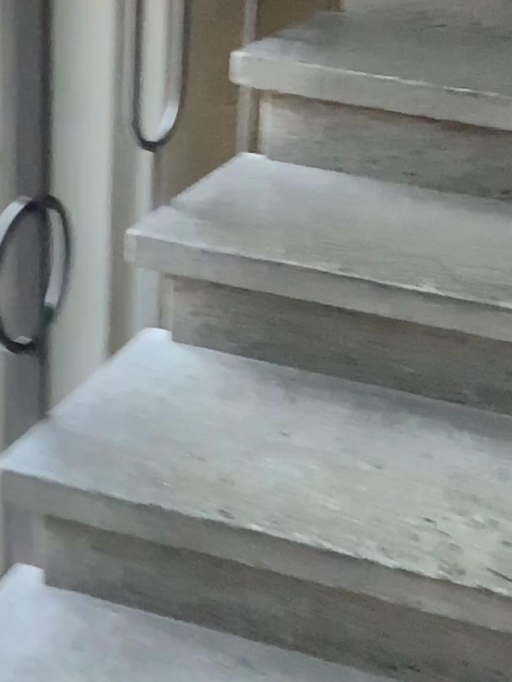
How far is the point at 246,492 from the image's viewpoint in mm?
1386

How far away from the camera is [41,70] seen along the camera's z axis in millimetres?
2210

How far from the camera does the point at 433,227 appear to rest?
1662mm

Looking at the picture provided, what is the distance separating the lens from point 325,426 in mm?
1513

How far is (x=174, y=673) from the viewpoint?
138cm

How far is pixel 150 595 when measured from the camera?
1456mm

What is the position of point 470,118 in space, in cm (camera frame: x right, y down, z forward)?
(29, -30, 170)

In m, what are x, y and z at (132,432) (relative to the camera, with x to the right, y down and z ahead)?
(-0.14, 0.10, 1.48)

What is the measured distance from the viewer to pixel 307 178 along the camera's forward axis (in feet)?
5.91

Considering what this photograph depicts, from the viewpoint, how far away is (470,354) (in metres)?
1.53

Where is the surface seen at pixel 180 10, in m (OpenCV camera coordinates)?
(-0.15, -0.63, 2.40)

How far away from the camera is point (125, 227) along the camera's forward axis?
7.67 feet
